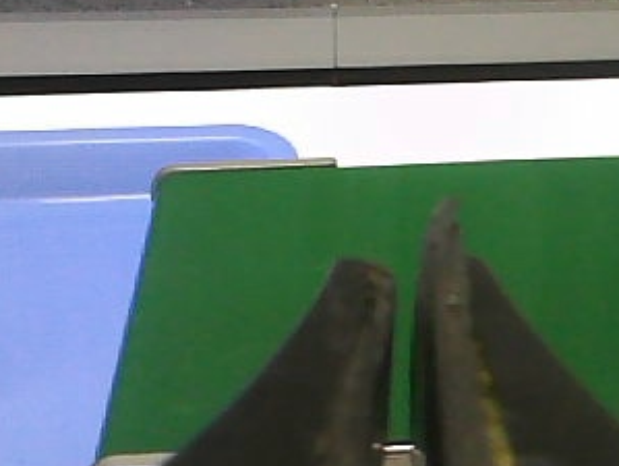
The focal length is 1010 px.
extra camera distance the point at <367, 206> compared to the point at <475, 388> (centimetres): 33.7
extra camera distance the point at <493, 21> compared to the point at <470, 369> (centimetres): 51.2
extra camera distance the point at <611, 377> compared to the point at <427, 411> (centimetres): 24.6
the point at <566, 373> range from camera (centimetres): 8.8
